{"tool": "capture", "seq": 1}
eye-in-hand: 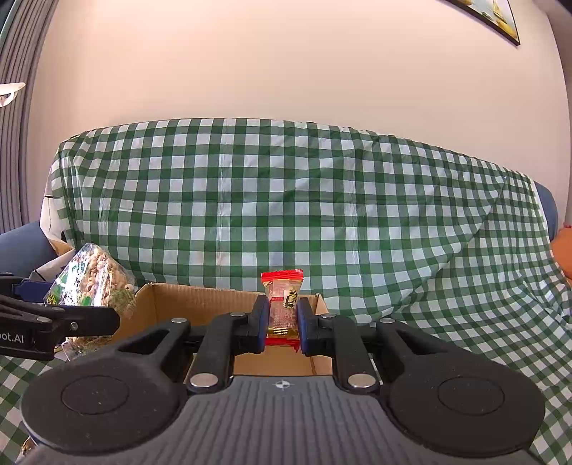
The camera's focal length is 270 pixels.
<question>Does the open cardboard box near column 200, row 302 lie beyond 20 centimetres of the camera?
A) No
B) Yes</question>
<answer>B)</answer>
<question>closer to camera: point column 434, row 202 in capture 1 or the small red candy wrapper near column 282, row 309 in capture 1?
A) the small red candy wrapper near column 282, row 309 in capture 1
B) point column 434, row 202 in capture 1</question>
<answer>A)</answer>
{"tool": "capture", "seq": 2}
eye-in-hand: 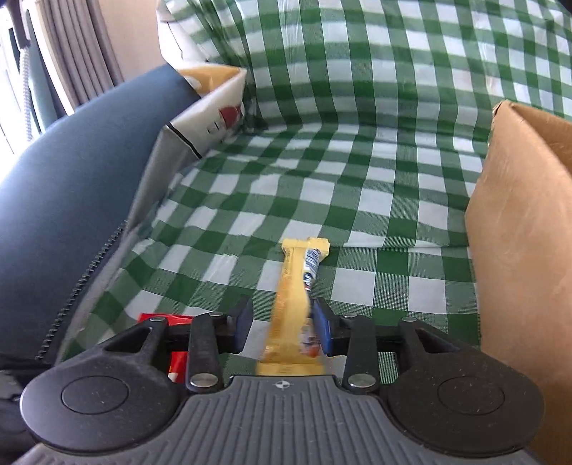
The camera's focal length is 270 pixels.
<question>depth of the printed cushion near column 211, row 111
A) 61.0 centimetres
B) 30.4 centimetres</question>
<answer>B)</answer>
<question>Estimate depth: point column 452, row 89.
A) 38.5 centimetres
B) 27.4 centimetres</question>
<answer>B)</answer>
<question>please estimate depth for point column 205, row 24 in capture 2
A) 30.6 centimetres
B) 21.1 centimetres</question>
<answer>A)</answer>
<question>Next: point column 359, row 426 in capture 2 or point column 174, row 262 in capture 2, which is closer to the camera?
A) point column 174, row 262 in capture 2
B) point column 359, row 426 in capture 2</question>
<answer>B)</answer>
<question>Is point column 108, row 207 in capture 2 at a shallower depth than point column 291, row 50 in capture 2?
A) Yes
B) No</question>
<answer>A)</answer>
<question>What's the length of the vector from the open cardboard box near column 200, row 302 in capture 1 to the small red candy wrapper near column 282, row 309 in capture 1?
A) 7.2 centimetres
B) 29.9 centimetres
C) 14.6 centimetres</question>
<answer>B)</answer>
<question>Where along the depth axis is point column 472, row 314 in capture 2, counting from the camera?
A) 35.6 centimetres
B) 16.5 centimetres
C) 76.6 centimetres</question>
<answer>B)</answer>
